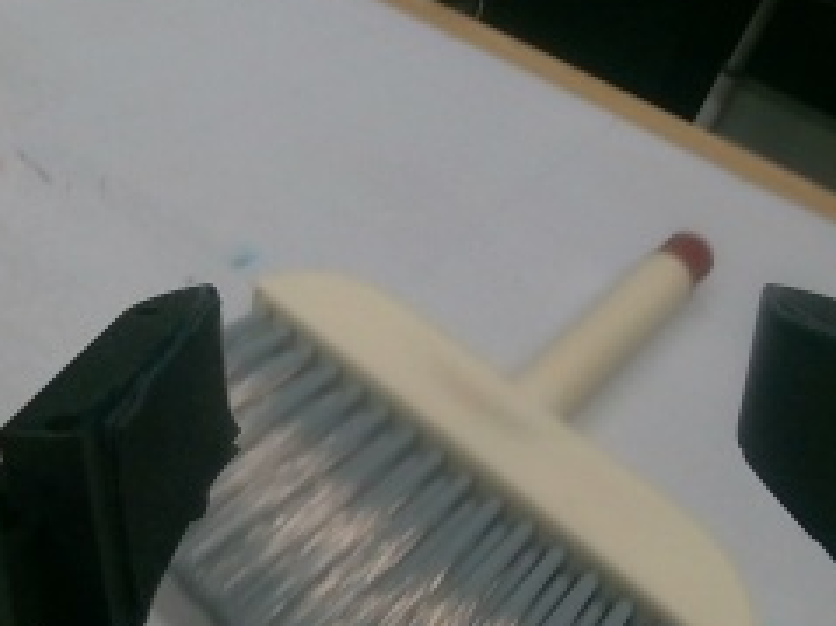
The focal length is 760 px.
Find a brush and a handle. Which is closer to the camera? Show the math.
Brush: at (578, 596), depth: about 17.7 cm
Handle: at (582, 354), depth: about 26.7 cm
Depths: 17.7 < 26.7
Closer: brush
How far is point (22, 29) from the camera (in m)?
0.352
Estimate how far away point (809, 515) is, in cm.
8.6
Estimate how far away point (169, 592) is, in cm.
17.3
